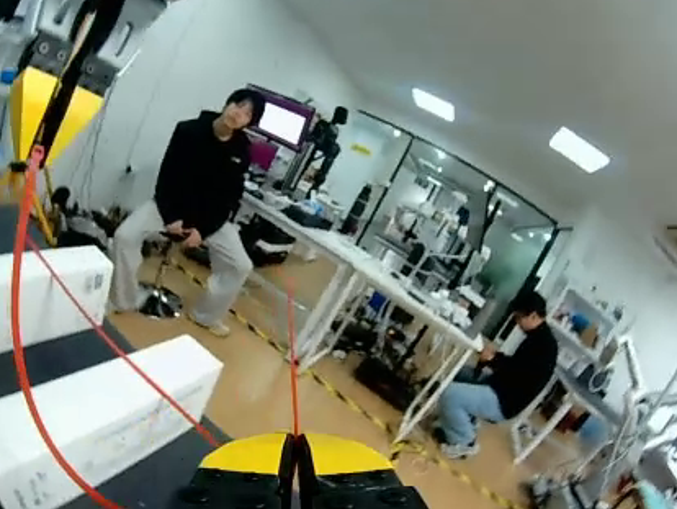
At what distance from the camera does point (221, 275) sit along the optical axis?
1.706 metres

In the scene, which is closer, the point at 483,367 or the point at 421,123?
the point at 483,367

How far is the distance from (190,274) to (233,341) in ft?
2.438

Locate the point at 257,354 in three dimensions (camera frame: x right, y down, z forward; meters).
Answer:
(-0.464, 0.576, 1.900)

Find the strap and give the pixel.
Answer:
[15,328]

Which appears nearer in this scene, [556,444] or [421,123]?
[556,444]

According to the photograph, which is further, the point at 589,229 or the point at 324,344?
the point at 589,229

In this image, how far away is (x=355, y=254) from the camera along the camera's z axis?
6.487 ft

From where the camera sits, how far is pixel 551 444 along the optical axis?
8.865 feet

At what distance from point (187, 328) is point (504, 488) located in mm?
2325

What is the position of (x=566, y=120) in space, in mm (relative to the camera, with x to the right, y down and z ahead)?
(2113, -1255, 2482)

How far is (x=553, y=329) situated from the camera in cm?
349.5

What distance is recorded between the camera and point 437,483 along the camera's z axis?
1.569m

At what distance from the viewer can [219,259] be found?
5.522 feet

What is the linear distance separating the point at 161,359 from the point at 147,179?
9.842 feet

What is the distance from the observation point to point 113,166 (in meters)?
2.337

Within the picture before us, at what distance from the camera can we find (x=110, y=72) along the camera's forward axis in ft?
0.467

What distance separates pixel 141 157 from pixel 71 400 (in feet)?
9.709
